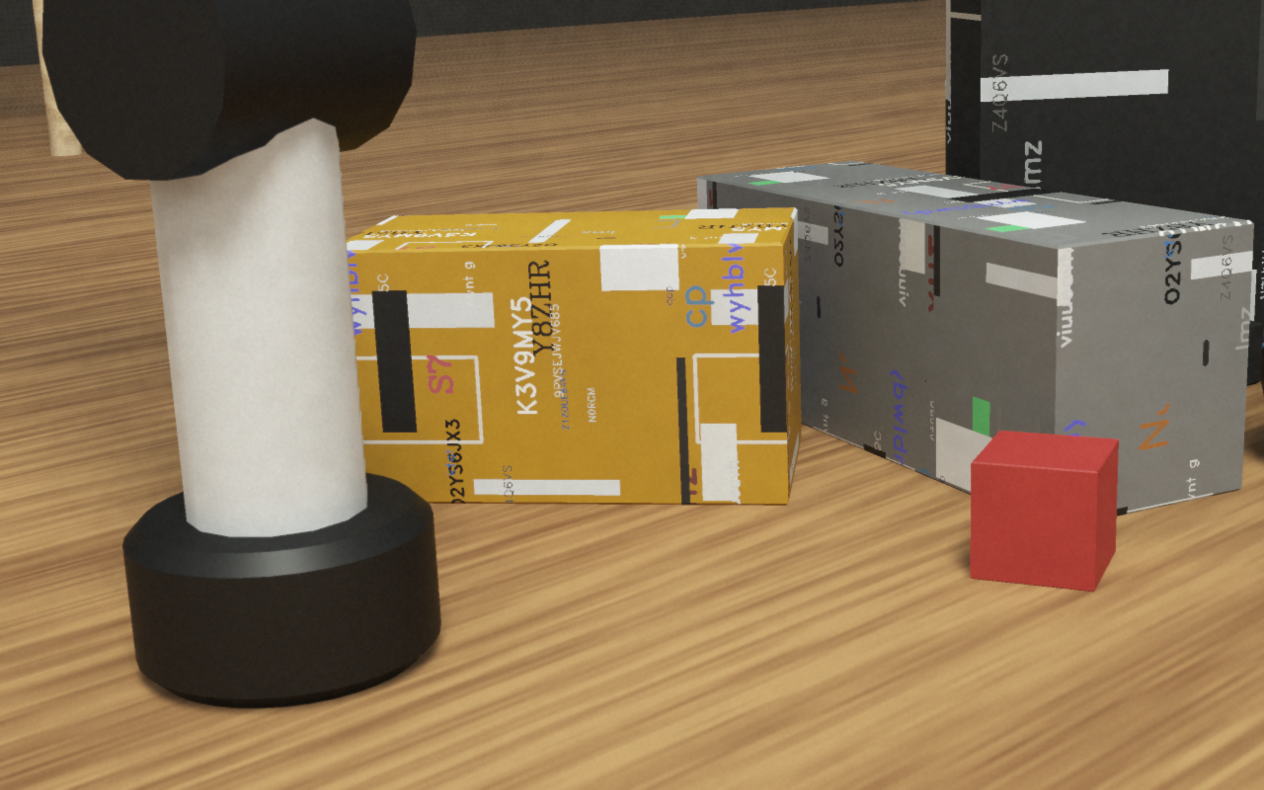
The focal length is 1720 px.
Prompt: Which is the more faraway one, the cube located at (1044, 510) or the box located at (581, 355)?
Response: the box

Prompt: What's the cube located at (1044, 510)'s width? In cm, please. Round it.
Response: 4 cm

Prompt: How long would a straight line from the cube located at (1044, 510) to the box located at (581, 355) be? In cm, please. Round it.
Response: 14 cm

